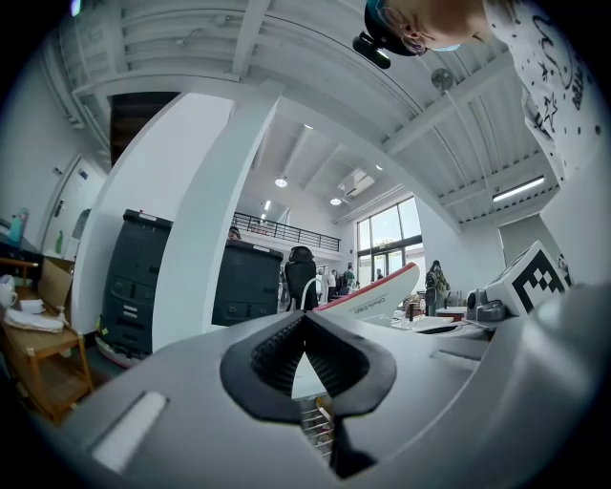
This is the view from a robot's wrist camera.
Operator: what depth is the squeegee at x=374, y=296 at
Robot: 6 in
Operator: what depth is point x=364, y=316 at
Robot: 6 in
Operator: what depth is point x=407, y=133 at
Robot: 49 in
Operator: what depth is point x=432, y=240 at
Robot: 150 in
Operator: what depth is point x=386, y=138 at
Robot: 59 in
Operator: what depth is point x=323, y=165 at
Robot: 223 in
